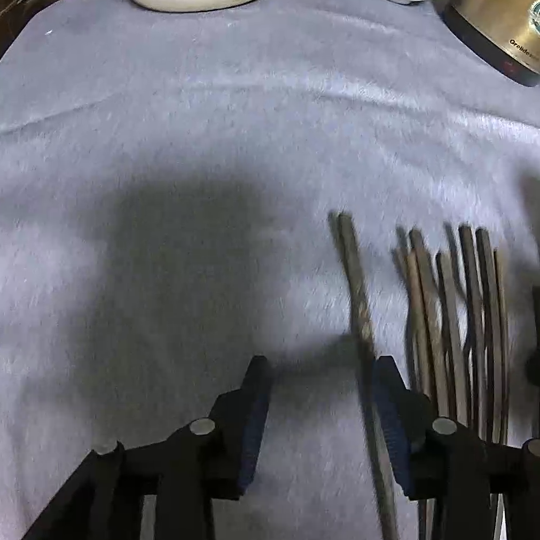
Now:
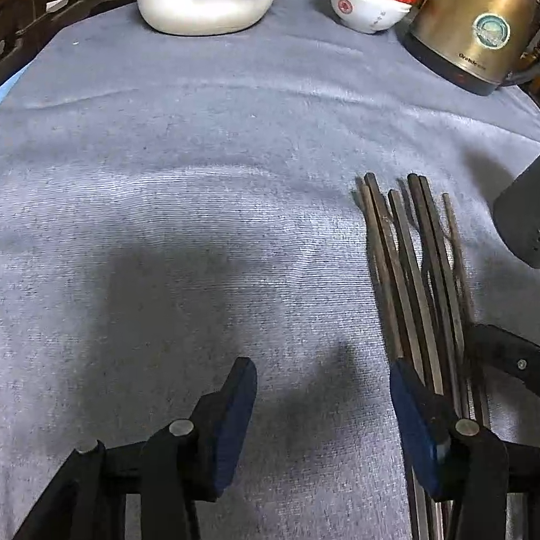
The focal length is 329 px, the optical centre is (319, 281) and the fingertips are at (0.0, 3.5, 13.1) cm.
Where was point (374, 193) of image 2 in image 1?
[421, 260]
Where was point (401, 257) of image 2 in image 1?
[445, 348]
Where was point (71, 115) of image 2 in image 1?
[39, 142]
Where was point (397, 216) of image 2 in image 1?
[444, 290]
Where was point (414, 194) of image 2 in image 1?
[465, 255]
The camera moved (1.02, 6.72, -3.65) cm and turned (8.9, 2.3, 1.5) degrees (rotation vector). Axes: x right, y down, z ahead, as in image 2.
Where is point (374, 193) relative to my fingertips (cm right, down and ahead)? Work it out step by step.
Same point in image 1: (421, 260)
Lens distortion: small
Without the rotation = (421, 260) rotated by (-8.9, -2.3, -1.5) degrees = (407, 309)
Disparity in y = 309 - 193 = 116 px
Pixels from centre = 309 - 281 = 28 px
Depth = (focal length × move down - pixels from centre × move ahead) / disparity = (329 × 6.72 - 28 × (-3.65)) / 116 = (2210.88 - (-102.2)) / 116 = 2313.08 / 116 = 19.9 cm
Right of the camera ≈ 3.4 cm
Down from the camera ≈ -5.6 cm
Offset = (right, down, depth) - fingertips = (3.4, -5.6, 19.9) - (0.0, 3.5, 13.1) = (3.4, -9.1, 6.8) cm
Between the fingers? no
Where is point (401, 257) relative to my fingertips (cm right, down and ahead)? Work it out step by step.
Same point in image 1: (445, 348)
Lens distortion: small
Without the rotation = (445, 348) rotated by (-8.9, -2.3, -1.5) degrees = (438, 399)
Disparity in y = 399 - 257 = 142 px
Pixels from centre = 399 - 281 = 118 px
Depth = (focal length × move down - pixels from centre × move ahead) / disparity = (329 × 6.72 - 118 × (-3.65)) / 142 = (2210.88 - (-430.7)) / 142 = 2641.58 / 142 = 18.6 cm
Right of the camera ≈ 4.8 cm
Down from the camera ≈ -1.4 cm
Offset = (right, down, depth) - fingertips = (4.8, -1.4, 18.6) - (0.0, 3.5, 13.1) = (4.8, -4.9, 5.5) cm
Between the fingers? no
